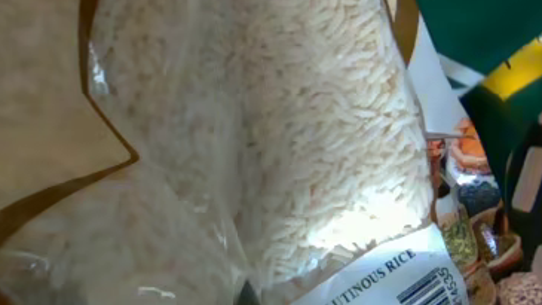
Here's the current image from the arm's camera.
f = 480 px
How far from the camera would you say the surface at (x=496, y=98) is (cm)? 20 cm
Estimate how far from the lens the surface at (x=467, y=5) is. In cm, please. 19 cm
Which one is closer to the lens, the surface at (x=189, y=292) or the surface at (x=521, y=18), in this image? the surface at (x=189, y=292)
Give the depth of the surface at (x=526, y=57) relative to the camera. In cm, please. 19 cm
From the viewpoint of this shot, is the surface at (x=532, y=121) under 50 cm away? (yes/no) yes
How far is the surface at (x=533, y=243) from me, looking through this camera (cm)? 19 cm
